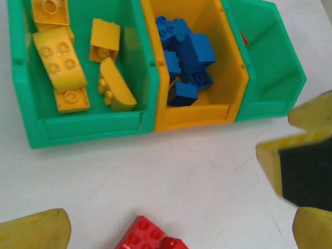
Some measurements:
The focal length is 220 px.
**Question:** Along the approach vector, what's the offset from the TCP to the orange bin at (194, 114) in inches? Digits only.
**Answer:** 7.3

**Question:** Follow the gripper's pointing line: does it get within 0.5 inches of the orange bin at (194, 114)? (yes/no)
**Answer:** No.

